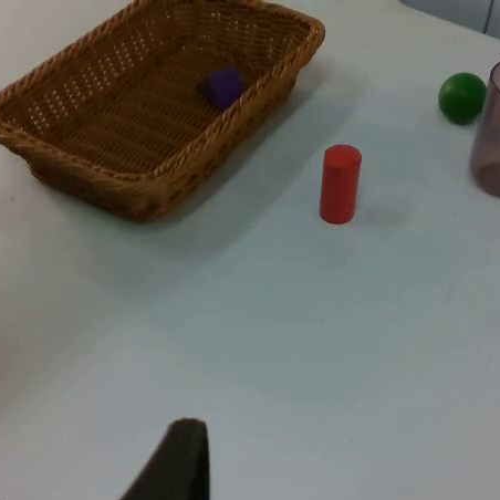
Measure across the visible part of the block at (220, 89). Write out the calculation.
Actual size ≈ 4.0 cm
Endpoints: (208, 101), (239, 73)
Apparent size = sqrt((239 - 208)^2 + (101 - 73)^2) = 42 px
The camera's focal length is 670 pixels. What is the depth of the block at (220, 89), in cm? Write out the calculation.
Distance = focal length * actual size / apparent size = 670 * 4.0 / 42 = 63.8 cm
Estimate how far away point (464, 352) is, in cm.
47.4
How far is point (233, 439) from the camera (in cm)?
43.4
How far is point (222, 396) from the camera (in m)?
0.455
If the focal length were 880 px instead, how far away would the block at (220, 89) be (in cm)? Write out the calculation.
Distance = focal length * actual size / apparent size = 880 * 4.0 / 42 = 83.8 cm
